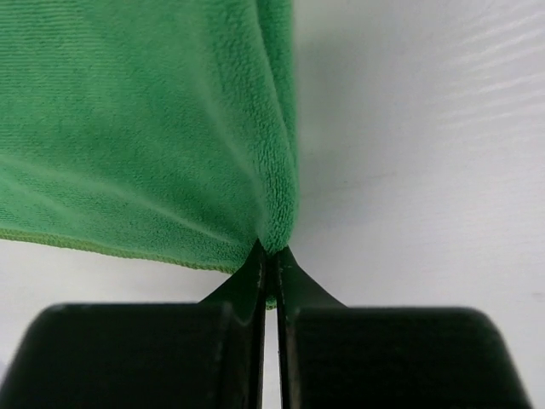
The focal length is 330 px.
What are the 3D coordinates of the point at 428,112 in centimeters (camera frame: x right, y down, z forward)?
(4.8, -2.8, 10.1)

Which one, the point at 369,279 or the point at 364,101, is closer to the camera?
the point at 364,101

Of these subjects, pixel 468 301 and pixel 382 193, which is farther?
pixel 468 301

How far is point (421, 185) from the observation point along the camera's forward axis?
0.117 m

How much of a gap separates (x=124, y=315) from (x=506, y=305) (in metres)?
0.164

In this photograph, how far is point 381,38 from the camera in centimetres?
9.2

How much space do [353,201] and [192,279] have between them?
108 mm

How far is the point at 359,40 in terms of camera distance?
0.094 m

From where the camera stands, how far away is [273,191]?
126 millimetres

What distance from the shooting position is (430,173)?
0.114 m

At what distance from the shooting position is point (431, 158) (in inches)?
4.34

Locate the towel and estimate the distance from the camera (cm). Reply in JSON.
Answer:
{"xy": [137, 112], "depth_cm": 12.8}

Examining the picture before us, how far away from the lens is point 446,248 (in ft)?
0.433

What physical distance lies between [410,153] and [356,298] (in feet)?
0.274

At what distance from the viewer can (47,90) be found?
12.8 centimetres

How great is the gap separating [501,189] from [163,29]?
122 mm

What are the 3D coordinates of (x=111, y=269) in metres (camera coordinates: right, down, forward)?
(-0.102, 0.041, 0.206)
